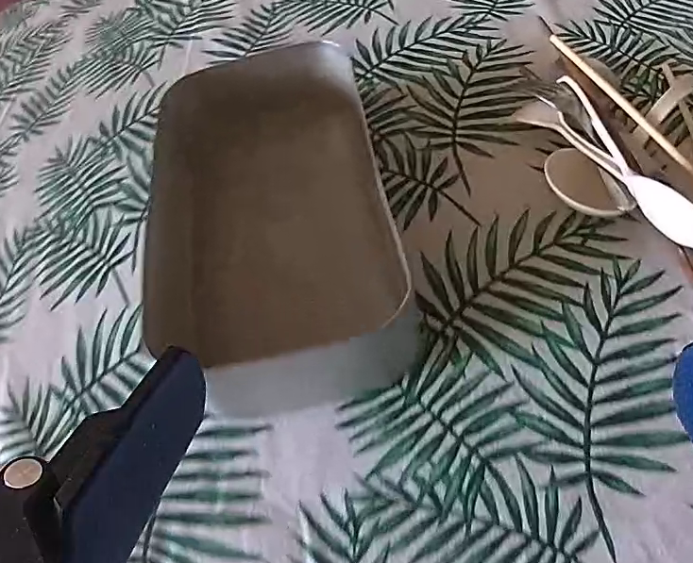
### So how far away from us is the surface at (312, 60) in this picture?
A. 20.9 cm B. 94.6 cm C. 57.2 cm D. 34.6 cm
D.

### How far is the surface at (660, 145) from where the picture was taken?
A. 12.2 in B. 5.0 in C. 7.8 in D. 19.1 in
A.

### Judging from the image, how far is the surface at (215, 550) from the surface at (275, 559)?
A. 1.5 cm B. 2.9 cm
B.

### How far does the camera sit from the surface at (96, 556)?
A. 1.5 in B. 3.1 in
B.

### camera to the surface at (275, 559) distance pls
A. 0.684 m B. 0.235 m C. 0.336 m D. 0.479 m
B.

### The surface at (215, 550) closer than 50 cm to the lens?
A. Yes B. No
A.

